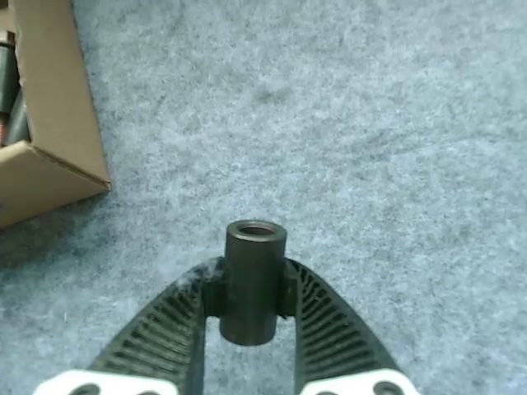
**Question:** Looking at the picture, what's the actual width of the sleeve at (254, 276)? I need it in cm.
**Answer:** About 1.8 cm.

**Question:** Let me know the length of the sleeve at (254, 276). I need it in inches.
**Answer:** About 1.5 in.

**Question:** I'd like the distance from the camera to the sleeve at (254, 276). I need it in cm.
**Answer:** About 10.9 cm.

